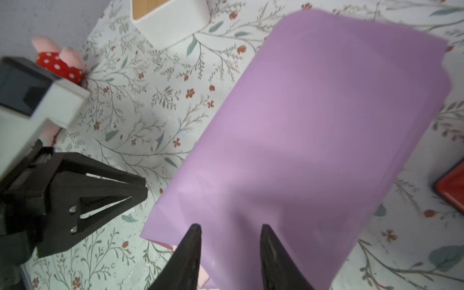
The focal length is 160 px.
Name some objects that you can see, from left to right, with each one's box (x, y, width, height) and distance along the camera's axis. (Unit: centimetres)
- white box: [130, 0, 80, 50], 27.4 cm
- purple folded cloth: [141, 10, 309, 280], 12.1 cm

